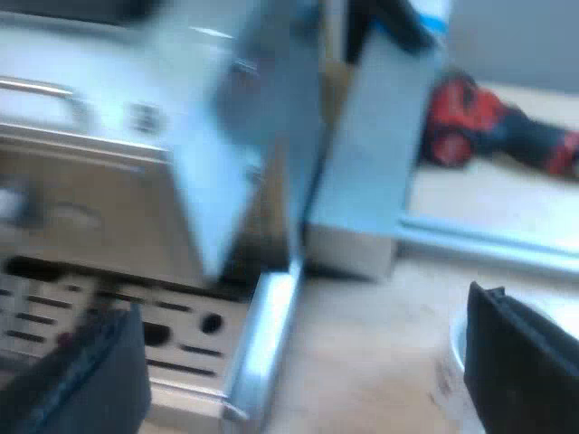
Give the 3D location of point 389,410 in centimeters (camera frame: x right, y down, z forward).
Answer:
(7.3, 14.6, 44.1)

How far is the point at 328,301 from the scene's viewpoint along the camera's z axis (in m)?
0.498

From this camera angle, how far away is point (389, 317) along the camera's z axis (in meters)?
0.486

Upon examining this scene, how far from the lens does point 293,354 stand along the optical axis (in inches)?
18.58

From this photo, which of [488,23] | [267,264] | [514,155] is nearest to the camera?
[267,264]

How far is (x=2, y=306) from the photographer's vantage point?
0.452m

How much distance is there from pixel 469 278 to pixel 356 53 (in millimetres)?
293

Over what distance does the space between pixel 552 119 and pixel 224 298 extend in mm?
416

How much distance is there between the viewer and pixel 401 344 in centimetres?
47.2

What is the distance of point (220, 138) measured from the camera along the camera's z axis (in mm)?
244

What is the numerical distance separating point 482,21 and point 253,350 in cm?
47.3

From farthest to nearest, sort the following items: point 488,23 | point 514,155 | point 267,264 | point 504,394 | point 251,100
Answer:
1. point 488,23
2. point 514,155
3. point 267,264
4. point 251,100
5. point 504,394

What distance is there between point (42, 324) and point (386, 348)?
281 mm

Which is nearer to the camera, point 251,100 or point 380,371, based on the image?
point 251,100

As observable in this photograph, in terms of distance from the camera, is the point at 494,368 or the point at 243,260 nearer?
the point at 494,368

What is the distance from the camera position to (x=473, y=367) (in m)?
0.105

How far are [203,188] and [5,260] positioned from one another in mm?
324

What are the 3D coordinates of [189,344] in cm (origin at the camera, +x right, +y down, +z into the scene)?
(-8.3, 9.0, 42.3)

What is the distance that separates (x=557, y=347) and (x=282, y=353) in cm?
38.6

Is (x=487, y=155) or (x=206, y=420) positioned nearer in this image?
(x=206, y=420)

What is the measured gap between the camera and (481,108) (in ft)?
1.827

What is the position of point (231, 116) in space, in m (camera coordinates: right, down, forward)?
(-0.030, -0.050, 0.250)

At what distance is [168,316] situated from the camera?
1.440 ft
